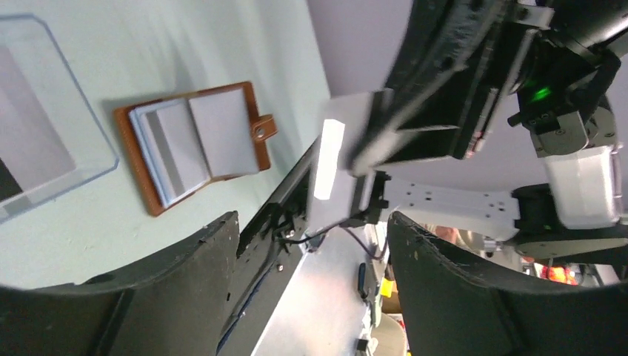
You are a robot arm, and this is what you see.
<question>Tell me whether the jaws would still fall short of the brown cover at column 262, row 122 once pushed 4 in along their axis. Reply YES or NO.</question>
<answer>YES</answer>
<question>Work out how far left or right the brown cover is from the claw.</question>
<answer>2.2 in left</answer>
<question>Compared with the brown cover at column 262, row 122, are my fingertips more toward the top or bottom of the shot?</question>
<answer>bottom</answer>
